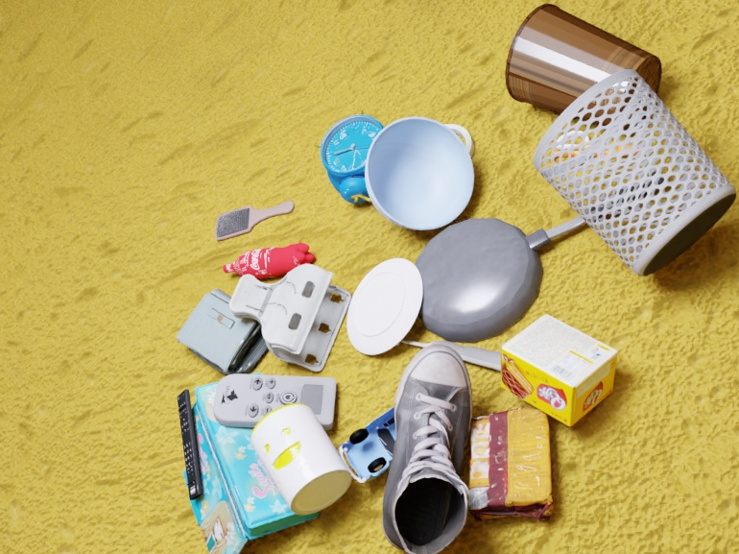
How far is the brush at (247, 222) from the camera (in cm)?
133.9
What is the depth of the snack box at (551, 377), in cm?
99.4
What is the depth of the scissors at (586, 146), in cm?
116.3
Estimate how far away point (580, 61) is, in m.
1.093
